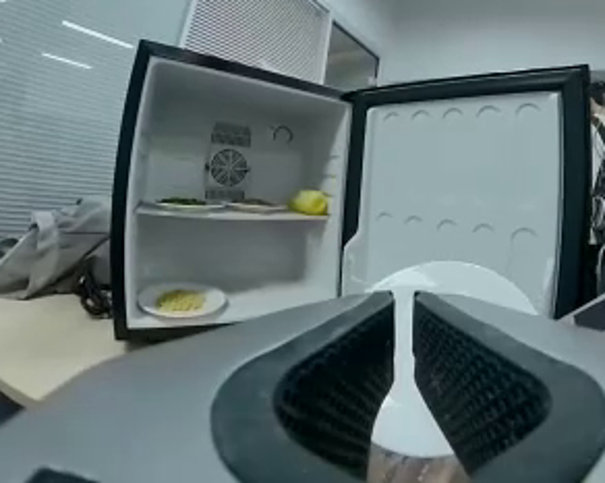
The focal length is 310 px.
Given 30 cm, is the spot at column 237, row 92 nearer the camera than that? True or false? False
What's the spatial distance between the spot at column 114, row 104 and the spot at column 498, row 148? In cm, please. 152.5
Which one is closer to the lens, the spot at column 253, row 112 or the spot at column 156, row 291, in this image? spot at column 156, row 291
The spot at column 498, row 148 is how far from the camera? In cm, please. 37.2
